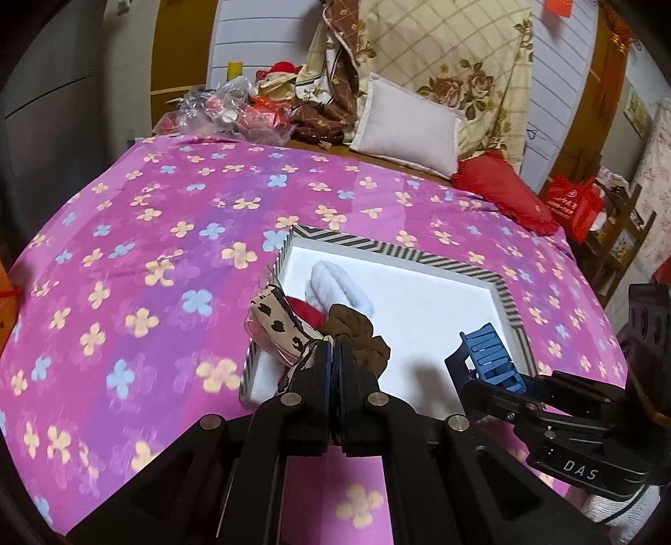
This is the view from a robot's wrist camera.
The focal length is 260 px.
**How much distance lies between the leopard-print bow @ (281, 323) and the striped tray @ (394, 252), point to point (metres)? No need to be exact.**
About 0.24m

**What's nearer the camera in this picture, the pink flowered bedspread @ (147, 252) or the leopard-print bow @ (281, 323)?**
The leopard-print bow

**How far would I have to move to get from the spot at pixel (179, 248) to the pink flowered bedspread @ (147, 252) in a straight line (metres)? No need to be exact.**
About 0.05m

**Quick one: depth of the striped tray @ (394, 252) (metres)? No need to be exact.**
About 0.34m

